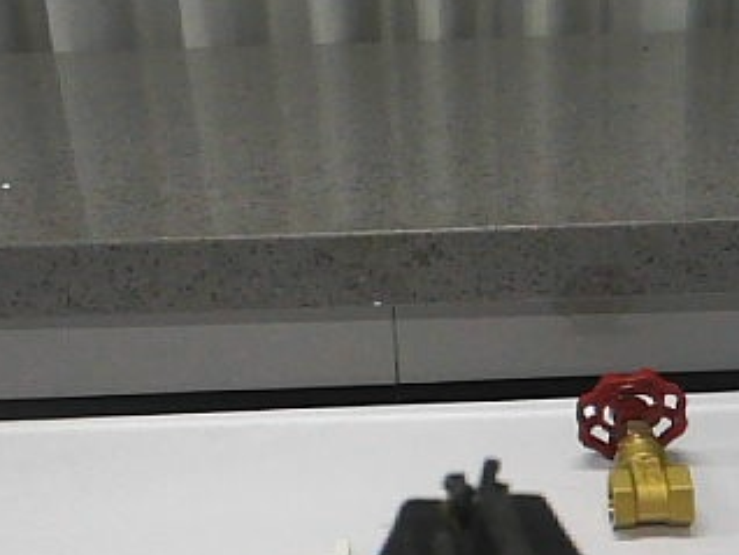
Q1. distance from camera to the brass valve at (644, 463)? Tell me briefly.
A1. Its depth is about 48.6 cm.

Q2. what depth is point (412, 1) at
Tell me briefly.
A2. Close to 115.8 cm.

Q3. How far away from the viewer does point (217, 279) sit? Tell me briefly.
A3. The depth is 59.2 cm.

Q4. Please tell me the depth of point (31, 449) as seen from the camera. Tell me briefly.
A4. Approximately 60.0 cm.

